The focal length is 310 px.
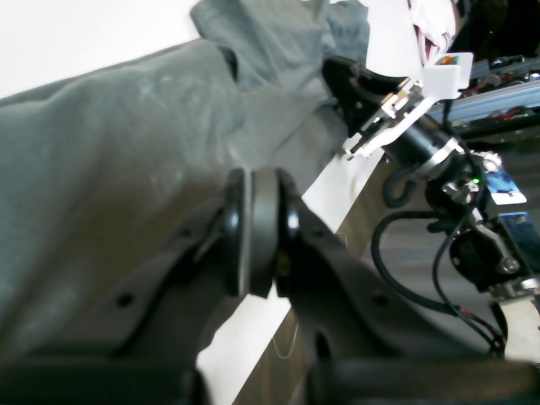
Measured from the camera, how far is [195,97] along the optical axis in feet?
0.654

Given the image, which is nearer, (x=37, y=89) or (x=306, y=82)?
(x=37, y=89)

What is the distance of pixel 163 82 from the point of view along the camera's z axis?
0.597ft

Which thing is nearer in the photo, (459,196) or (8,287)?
(8,287)

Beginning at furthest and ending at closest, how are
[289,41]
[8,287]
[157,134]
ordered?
[289,41] → [157,134] → [8,287]

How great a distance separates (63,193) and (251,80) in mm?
169

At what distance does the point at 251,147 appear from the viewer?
0.816 ft

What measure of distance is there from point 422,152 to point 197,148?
0.783ft

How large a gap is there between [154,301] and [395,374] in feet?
0.155

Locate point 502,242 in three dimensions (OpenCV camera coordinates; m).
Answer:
(0.213, 0.037, 0.288)

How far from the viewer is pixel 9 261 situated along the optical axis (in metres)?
0.124

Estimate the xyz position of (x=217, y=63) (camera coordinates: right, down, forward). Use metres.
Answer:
(-0.038, -0.100, 0.218)

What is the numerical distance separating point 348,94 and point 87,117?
281 millimetres

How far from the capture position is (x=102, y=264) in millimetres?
153

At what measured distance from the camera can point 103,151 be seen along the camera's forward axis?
153 mm

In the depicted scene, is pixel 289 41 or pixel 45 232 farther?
pixel 289 41

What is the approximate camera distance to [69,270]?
0.142m

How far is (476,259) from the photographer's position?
11.94 inches

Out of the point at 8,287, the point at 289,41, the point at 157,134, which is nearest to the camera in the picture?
the point at 8,287

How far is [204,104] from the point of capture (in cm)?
20.5

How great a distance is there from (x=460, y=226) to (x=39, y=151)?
13.79 inches

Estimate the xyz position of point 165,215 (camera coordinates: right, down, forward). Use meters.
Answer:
(-0.063, 0.008, 0.181)

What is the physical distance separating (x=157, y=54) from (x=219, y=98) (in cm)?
4.7
